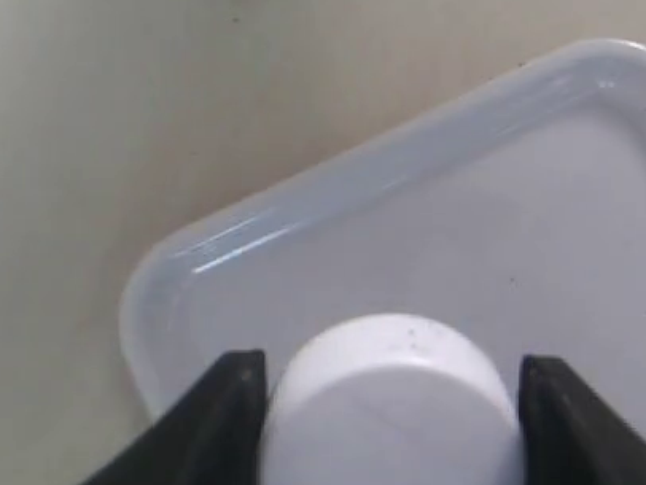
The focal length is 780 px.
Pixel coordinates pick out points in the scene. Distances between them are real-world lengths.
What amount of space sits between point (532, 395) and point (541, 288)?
0.474 ft

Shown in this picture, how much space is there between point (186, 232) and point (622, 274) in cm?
14.2

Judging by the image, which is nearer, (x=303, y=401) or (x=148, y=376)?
(x=303, y=401)

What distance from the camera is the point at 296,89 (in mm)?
261

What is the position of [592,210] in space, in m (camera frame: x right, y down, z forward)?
(0.086, -0.010, 0.245)

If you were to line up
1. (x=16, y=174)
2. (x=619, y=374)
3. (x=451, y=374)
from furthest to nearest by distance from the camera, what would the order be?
(x=16, y=174) > (x=619, y=374) > (x=451, y=374)

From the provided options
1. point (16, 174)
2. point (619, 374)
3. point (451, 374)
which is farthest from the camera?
point (16, 174)

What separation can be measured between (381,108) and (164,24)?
0.260ft

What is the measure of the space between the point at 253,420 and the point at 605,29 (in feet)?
0.620

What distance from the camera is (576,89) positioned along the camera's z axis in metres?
0.243

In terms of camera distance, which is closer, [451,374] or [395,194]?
[451,374]

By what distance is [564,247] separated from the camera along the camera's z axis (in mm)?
247

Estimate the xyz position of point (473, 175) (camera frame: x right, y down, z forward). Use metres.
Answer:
(0.049, -0.022, 0.252)

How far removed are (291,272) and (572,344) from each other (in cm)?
9.4

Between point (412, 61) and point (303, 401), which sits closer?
point (303, 401)

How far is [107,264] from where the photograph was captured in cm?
27.4

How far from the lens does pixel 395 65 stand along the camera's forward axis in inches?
10.02

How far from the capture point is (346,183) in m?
0.258

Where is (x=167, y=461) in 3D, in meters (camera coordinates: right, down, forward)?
(-0.016, 0.023, 0.088)

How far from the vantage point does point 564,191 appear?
0.247m

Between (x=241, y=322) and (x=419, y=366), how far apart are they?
0.169 m

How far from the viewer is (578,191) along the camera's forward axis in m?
0.246

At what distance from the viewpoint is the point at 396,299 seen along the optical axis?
0.257m
